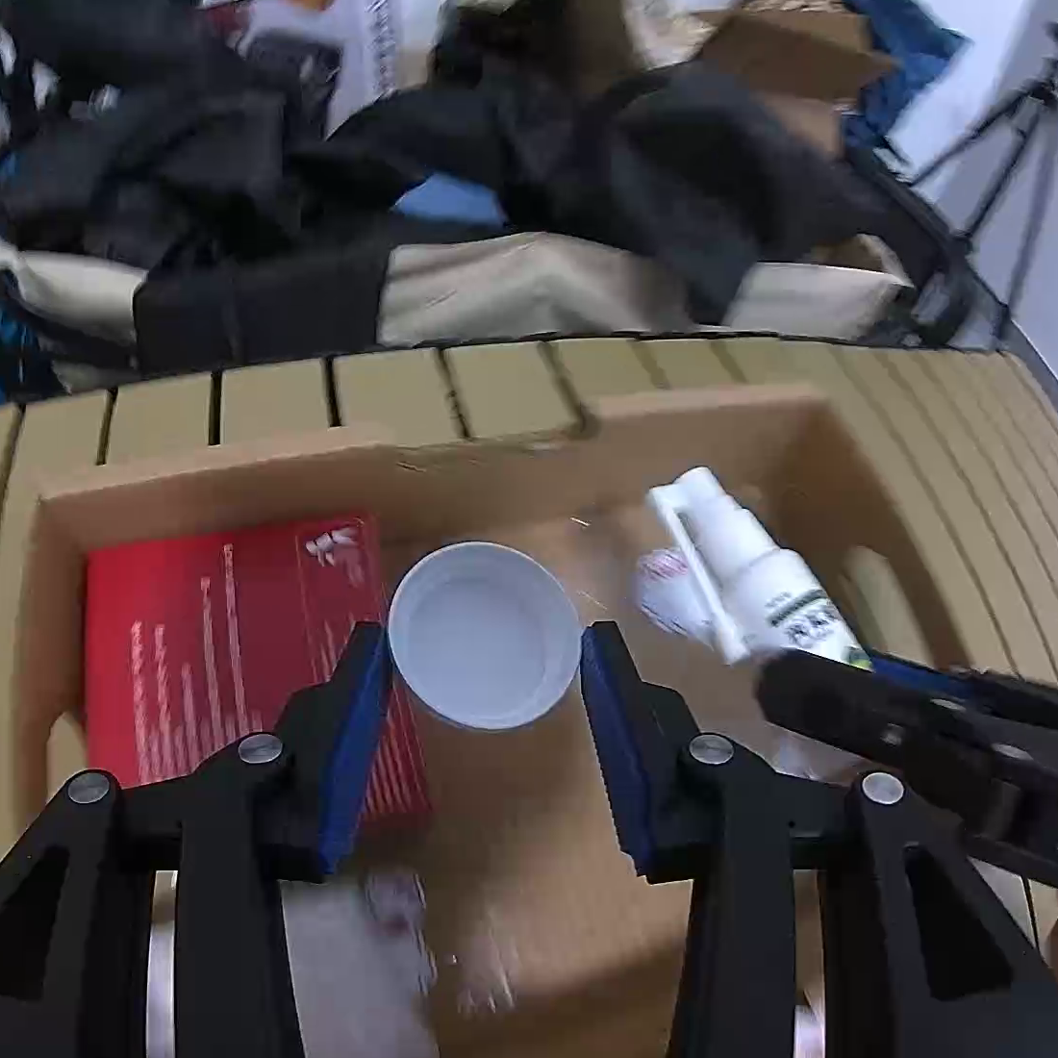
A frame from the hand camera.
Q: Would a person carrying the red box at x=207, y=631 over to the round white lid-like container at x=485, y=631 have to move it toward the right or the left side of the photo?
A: right
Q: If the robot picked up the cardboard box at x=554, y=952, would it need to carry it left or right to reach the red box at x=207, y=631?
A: left
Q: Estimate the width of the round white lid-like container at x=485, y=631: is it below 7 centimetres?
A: yes
